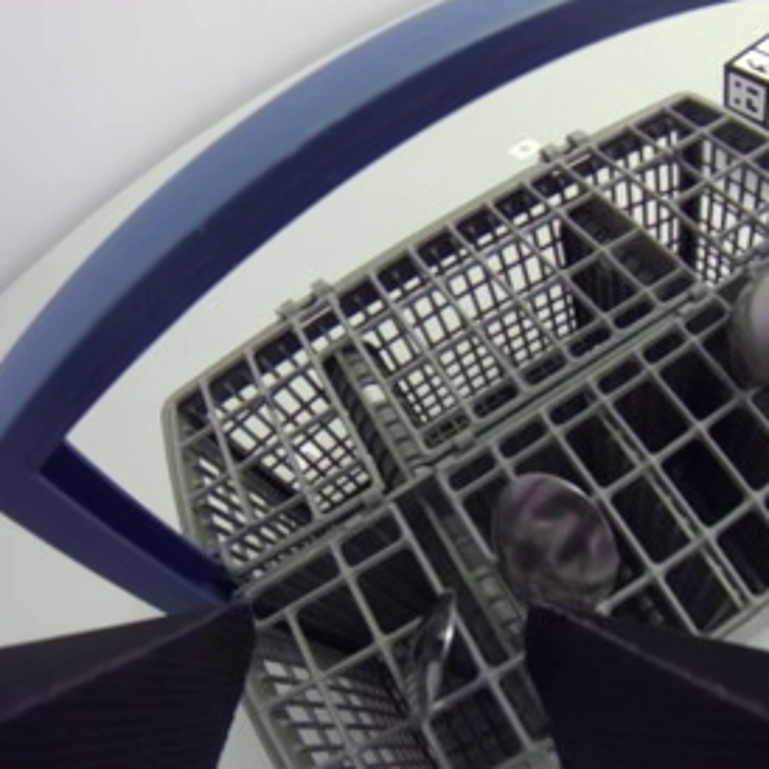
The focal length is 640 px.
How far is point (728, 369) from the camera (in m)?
0.14
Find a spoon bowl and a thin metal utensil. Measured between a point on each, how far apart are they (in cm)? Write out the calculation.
Spoon bowl: at (554, 531), depth ≈ 12.2 cm
Thin metal utensil: at (436, 663), depth ≈ 13.3 cm
Offset across the image ≈ 3.7 cm
Depth offset = 13.3 − 12.2 = 1.1 cm
Total distance = √(offset across the image² + depth offset²) = √(3.7² + 1.1²) = 3.9 cm
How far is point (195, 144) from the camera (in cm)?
50.4
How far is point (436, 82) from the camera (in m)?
0.07
